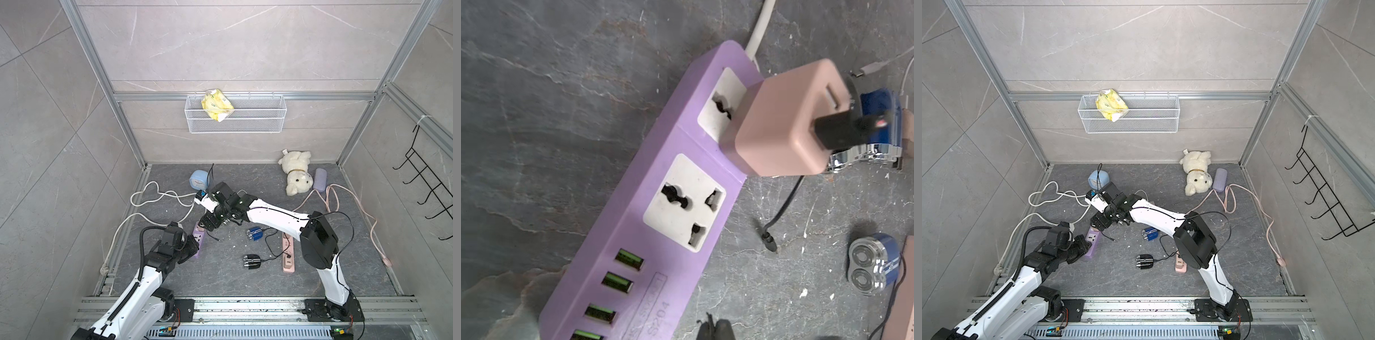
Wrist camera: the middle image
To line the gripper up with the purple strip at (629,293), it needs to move 35 millimetres left.
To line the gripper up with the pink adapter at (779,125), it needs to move 24 millimetres right.
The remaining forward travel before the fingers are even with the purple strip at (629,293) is 13 millimetres.
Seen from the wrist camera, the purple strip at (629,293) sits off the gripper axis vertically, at 8 millimetres up.
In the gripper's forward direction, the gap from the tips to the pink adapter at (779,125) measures 32 millimetres.
